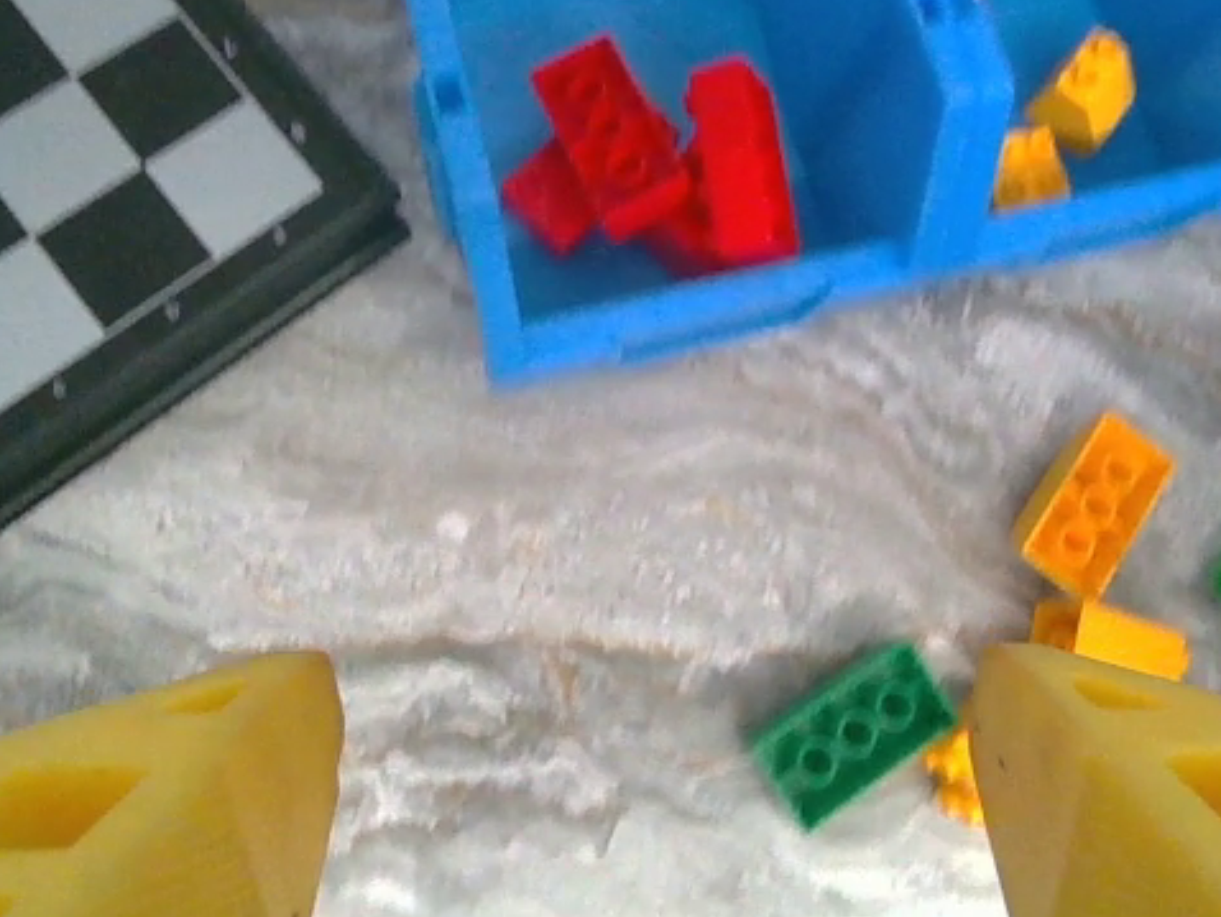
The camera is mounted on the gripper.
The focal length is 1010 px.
With the gripper camera fixed, should the green brick at 844,736 be shifted right or left to centre it horizontally?
Left.
From the viewpoint of the camera, is the yellow brick at 1076,530 to the right or left of the green brick at 844,736?
Right.
Image-space vertical direction needed to move the yellow brick at 1076,530 onto the green brick at 844,736: up or down?
Down.
Assess: is the green brick at 844,736 too wide for a finger spread of 3 inches? Reply YES or NO.
NO.
